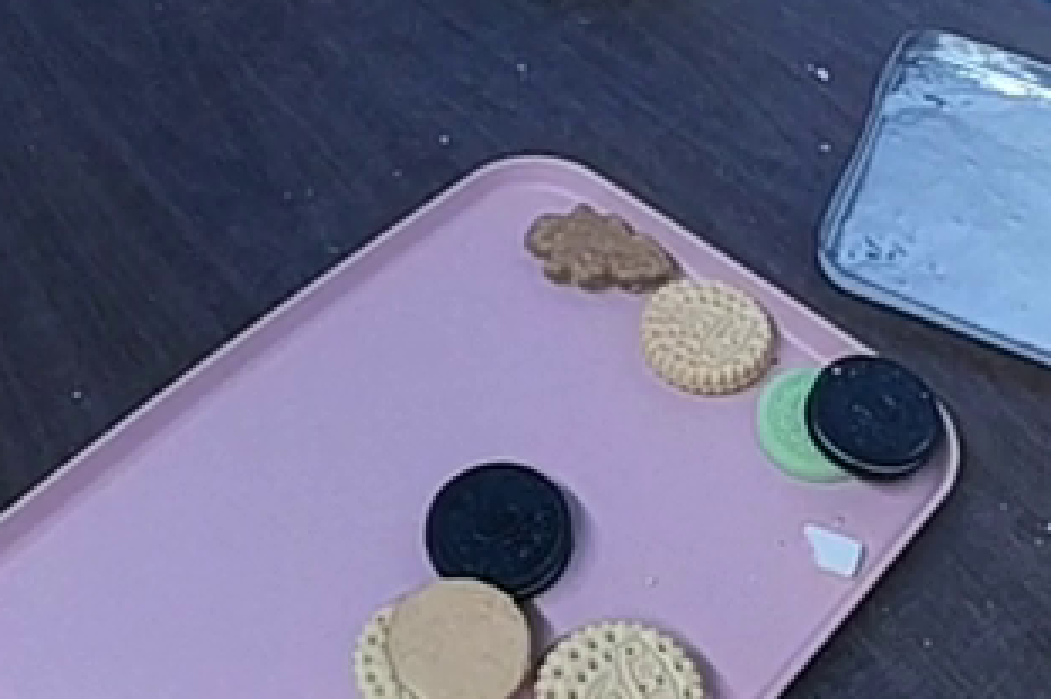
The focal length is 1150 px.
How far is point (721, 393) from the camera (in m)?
0.397
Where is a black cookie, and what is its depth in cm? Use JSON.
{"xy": [498, 521], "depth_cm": 35.5}
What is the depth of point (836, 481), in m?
0.374
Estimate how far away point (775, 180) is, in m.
0.474
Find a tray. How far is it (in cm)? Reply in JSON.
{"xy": [136, 639], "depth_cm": 33.9}
